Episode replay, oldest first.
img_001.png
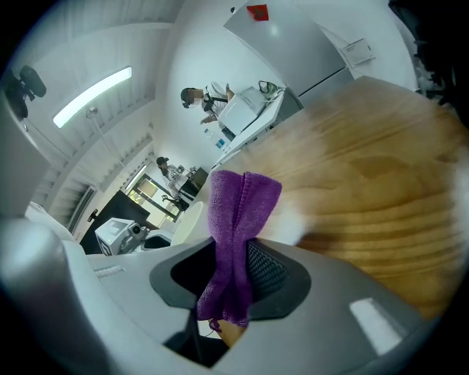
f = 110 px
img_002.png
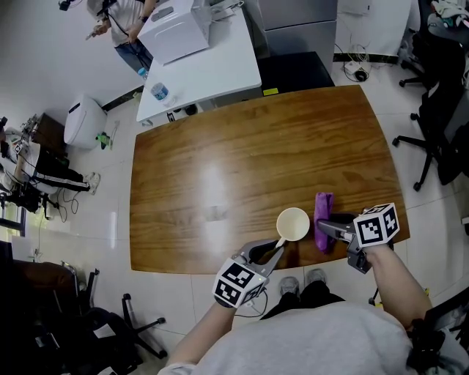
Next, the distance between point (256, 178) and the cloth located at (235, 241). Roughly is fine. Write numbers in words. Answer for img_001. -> Six centimetres
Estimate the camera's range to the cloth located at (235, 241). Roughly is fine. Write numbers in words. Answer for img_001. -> Nine centimetres
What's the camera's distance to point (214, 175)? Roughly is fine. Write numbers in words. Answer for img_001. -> Eleven centimetres
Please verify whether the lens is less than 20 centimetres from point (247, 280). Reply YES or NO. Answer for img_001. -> YES
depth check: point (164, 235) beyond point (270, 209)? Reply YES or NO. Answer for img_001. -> YES
